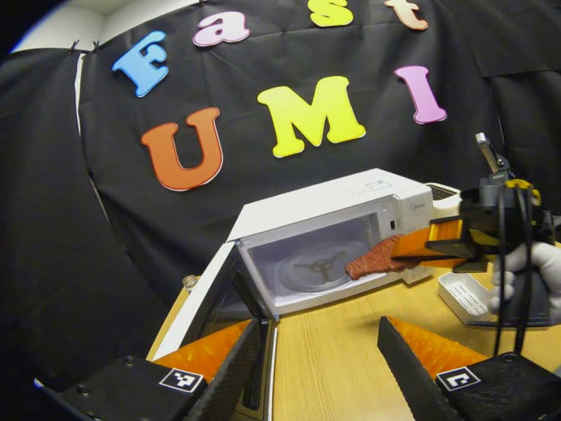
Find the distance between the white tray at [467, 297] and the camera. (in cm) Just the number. 34.2
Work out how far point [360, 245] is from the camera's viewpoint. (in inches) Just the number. 23.6
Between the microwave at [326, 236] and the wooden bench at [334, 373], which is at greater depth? microwave
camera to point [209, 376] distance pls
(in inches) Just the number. 3.2
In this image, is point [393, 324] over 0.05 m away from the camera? yep
